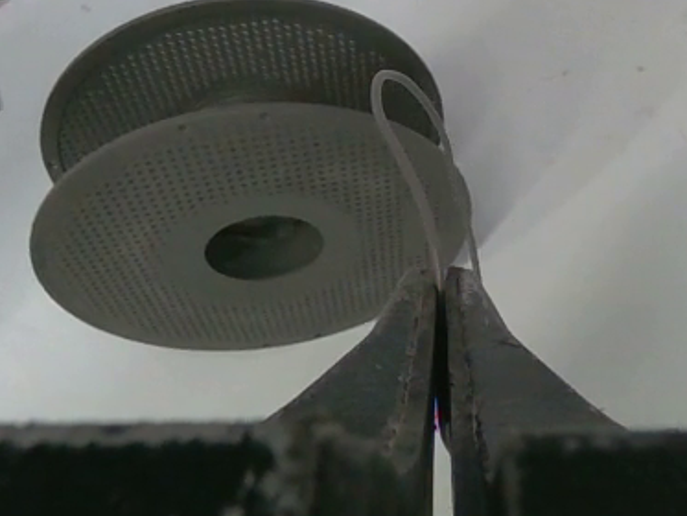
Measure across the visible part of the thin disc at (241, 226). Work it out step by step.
Actual size ≈ 16.0 cm
Opposite edges: (33, 265), (410, 196)
Size in the image = sqrt((410 - 33)^2 + (265 - 196)^2) = 383 px
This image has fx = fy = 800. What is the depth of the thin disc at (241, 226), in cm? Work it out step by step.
Depth = focal length * actual size / size in the image = 800 * 16.0 / 383 = 33.4 cm
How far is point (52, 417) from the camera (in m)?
0.471
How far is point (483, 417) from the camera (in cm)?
7.9
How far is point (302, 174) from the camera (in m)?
0.331
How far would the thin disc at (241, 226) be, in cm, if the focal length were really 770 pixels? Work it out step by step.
Depth = focal length * actual size / size in the image = 770 * 16.0 / 383 = 32.2 cm
